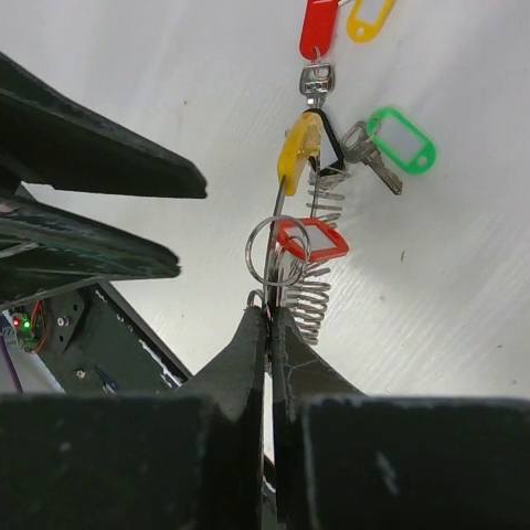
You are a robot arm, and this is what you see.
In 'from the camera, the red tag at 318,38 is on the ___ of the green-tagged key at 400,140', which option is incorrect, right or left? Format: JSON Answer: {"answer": "right"}
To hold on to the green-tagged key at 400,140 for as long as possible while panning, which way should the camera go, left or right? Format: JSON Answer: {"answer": "right"}
